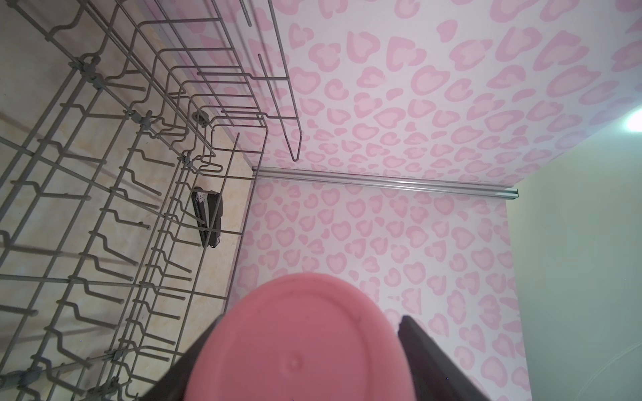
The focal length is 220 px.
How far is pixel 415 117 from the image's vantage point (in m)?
0.56

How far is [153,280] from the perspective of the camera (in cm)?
43.7

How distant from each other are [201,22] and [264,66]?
0.13 m

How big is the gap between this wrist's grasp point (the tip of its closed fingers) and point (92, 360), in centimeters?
40.4

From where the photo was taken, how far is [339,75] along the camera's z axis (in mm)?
478

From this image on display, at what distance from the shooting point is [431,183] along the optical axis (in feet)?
2.68

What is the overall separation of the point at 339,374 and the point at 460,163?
0.82 m

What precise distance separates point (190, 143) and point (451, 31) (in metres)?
0.55

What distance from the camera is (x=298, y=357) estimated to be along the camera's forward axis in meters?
0.07

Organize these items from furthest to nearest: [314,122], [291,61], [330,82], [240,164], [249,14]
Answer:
[240,164], [314,122], [330,82], [291,61], [249,14]

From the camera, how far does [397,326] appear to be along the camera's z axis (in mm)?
719

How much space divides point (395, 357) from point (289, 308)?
0.114ft

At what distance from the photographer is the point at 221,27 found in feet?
1.35

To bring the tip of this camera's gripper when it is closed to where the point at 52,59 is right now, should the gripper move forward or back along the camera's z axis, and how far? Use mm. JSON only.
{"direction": "forward", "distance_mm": 165}

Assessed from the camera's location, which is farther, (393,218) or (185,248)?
(393,218)

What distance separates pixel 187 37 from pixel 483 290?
3.361ft

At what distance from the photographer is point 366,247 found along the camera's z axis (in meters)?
0.80

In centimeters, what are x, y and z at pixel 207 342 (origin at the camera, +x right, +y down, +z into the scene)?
(-3.3, 4.2, 7.1)

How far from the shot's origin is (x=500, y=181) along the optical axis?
776 millimetres

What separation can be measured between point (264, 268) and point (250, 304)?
0.77 m

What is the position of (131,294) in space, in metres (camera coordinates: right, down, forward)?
(-0.312, 0.151, 0.387)

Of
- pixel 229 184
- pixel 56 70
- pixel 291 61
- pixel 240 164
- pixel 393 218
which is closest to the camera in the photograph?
pixel 56 70

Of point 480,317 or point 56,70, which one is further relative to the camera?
point 480,317

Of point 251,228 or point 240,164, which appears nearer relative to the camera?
point 240,164

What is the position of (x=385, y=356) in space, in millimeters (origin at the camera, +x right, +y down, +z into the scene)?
(21, 43, 66)

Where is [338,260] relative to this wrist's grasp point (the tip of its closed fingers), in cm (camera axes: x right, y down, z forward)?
(9.3, 14.8, 70.0)

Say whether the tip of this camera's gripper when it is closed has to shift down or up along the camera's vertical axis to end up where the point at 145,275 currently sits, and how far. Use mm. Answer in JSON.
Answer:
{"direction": "down", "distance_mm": 60}
